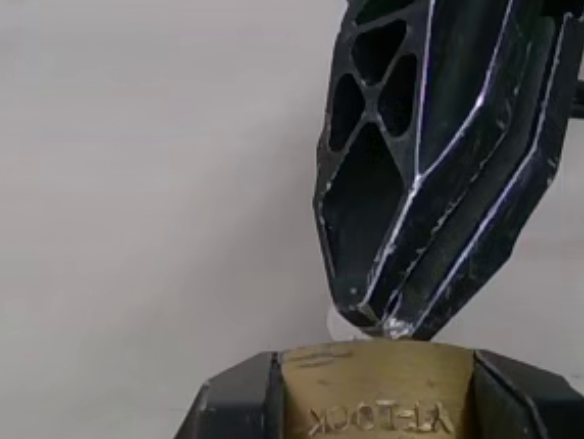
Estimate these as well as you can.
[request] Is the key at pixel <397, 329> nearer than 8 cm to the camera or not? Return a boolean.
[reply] False
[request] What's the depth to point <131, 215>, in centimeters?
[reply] Roughly 25.7 cm.
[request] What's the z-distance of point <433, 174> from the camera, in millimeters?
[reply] Roughly 96 mm.
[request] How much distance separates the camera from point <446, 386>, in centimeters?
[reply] Roughly 8.9 cm.
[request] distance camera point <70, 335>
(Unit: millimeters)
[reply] Roughly 221 mm.
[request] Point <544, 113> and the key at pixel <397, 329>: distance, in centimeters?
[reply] Roughly 3.4 cm.
